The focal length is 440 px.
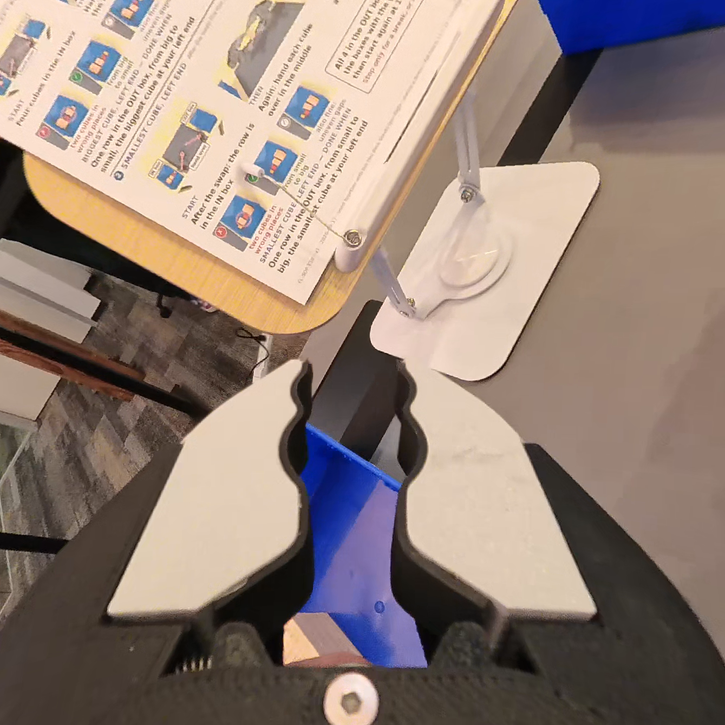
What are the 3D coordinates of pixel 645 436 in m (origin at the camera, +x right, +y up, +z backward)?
(0.190, -0.052, -0.294)

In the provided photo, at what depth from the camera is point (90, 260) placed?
1.947 meters

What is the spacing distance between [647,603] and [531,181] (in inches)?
17.84

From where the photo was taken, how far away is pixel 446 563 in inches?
2.59

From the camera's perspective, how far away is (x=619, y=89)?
43.5cm

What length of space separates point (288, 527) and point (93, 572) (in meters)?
0.030

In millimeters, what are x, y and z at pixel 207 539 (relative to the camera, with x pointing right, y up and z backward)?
(-26, -30, -69)

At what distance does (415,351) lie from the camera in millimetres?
441

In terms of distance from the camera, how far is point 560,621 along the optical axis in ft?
0.192

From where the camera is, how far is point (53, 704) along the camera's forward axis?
48 millimetres

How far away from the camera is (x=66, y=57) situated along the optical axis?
0.999 feet

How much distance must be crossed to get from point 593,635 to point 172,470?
75mm

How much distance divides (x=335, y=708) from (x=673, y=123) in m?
0.487

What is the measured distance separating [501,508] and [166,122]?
0.327m

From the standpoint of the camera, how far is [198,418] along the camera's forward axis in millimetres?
1986

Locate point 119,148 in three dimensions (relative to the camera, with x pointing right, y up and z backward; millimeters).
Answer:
(-160, 138, -296)

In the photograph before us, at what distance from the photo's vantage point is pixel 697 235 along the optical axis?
1.093 feet
